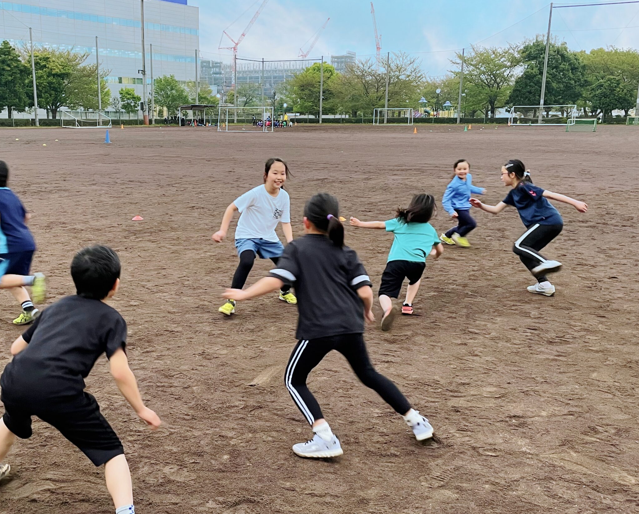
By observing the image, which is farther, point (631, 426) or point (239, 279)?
point (239, 279)

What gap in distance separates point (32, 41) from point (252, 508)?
82.7 m

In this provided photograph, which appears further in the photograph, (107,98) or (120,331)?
(107,98)

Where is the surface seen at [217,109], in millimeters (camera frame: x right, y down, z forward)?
(-10862, -15672, 61973)

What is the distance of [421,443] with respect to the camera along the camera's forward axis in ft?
11.4

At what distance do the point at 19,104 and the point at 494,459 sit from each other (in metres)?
66.8

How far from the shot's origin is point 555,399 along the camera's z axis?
405 centimetres

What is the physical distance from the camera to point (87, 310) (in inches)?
100

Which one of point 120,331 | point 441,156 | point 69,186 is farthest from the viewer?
point 441,156

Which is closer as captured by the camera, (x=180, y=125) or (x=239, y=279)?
(x=239, y=279)

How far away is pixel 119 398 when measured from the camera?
4.08 m

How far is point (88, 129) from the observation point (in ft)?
173

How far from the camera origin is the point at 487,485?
3089 mm

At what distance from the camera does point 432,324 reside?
5628 mm

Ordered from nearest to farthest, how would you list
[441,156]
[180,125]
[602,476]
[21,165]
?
[602,476] → [21,165] → [441,156] → [180,125]

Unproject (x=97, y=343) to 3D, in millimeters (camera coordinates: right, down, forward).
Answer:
(-956, 372, 2532)

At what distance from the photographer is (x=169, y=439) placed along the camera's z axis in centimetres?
356

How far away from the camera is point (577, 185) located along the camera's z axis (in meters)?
14.9

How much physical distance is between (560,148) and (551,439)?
85.6 ft

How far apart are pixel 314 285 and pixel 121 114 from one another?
79354 millimetres

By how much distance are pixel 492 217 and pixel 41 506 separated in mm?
9920

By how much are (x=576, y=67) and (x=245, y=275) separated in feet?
249

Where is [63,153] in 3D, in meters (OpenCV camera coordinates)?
(-10.58, -4.28, 24.20)
